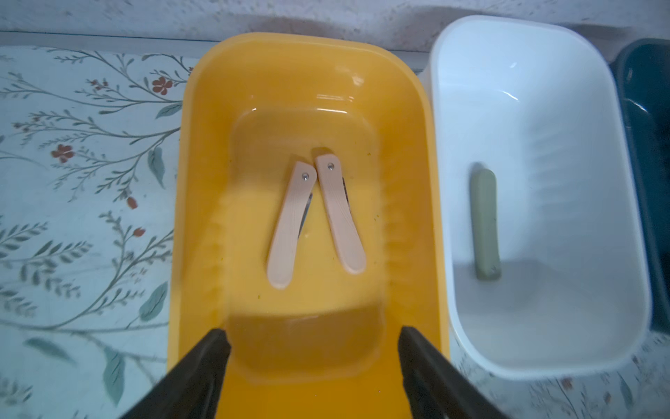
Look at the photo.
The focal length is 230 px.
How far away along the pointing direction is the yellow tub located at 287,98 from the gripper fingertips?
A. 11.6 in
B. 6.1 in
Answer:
B
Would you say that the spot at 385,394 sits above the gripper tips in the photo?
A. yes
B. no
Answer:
B
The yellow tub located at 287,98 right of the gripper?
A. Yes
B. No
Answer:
B
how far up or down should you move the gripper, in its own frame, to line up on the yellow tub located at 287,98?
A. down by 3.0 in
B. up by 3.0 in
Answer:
B
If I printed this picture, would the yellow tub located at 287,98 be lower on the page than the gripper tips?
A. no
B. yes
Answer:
A
